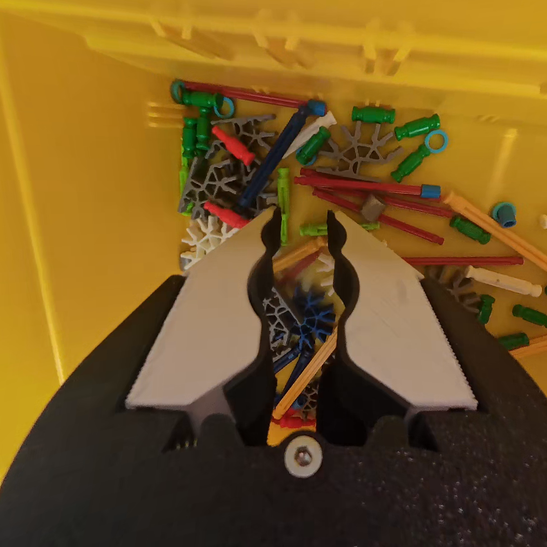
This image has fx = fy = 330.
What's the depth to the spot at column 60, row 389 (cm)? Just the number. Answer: 7.2
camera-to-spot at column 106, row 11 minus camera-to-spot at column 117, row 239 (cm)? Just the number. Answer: -6.3
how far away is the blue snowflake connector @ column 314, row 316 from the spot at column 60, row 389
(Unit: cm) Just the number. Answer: 11.5
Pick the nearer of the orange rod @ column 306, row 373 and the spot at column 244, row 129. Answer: spot at column 244, row 129
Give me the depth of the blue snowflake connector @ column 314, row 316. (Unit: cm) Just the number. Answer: 16.8
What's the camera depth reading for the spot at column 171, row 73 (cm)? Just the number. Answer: 12.7
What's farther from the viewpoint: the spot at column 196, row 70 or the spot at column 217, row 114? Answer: spot at column 217, row 114
